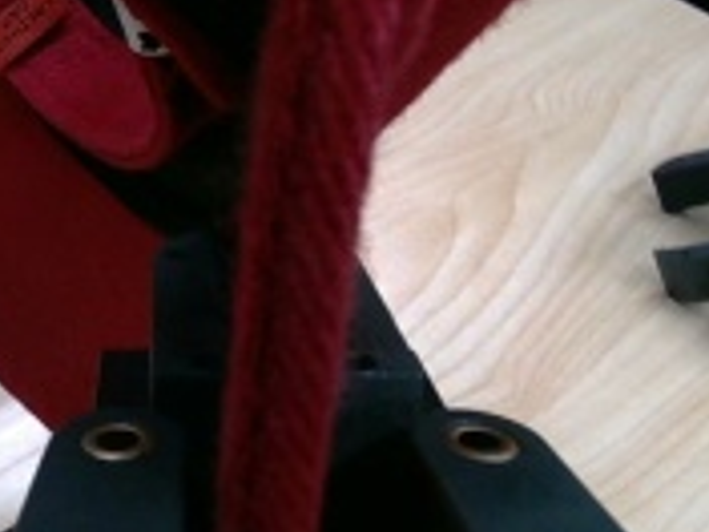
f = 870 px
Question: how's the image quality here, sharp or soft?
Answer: It's soft and low-res, with blurry detail and dark shadowed areas.

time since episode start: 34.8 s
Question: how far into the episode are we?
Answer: 34.8 s

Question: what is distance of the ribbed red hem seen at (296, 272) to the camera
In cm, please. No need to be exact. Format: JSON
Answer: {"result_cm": 6}

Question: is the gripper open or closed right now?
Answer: Can't tell for sure, because red ribbed fabric hangs in front of the middle of it.

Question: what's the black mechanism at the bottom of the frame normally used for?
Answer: It looks like part of a gripper, which is used for grasping and holding objects.

